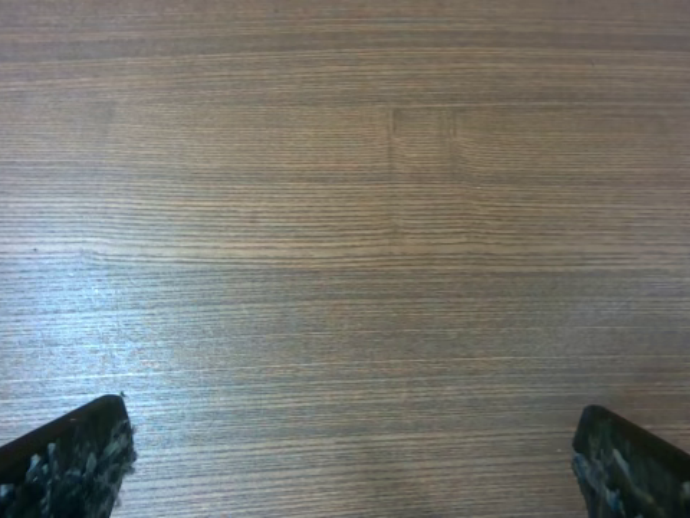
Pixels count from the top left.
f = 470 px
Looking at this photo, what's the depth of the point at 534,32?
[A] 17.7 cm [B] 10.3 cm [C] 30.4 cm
[C] 30.4 cm
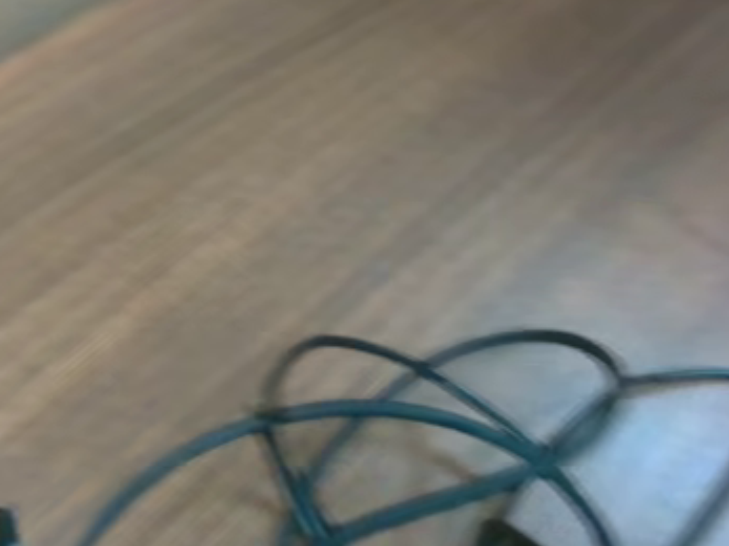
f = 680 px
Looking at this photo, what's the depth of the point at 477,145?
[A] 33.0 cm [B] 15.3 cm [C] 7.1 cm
[A] 33.0 cm
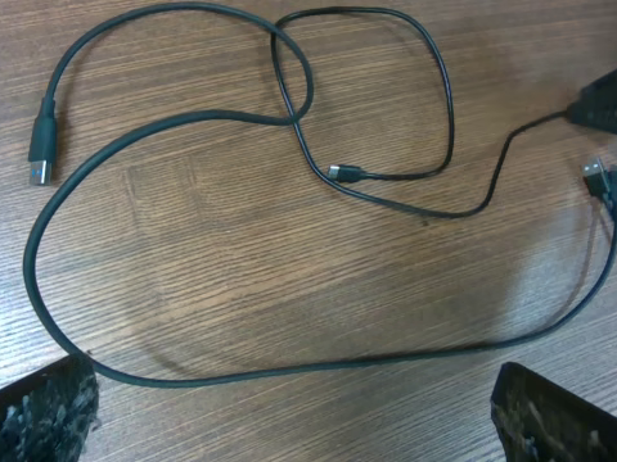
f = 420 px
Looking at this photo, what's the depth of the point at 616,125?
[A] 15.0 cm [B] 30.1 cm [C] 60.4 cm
[B] 30.1 cm
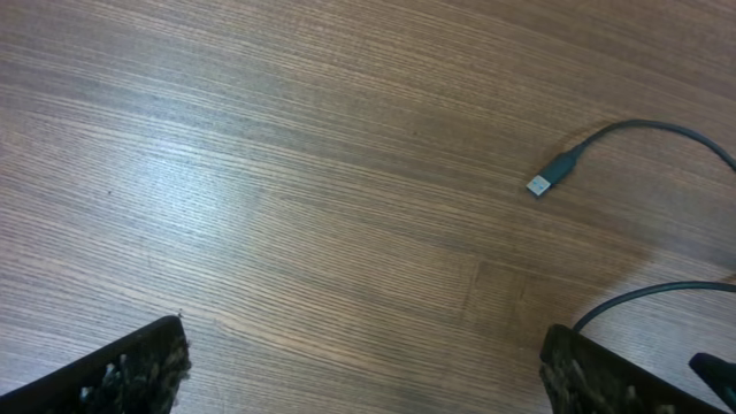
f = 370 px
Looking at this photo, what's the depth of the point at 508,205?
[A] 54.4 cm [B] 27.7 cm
[B] 27.7 cm
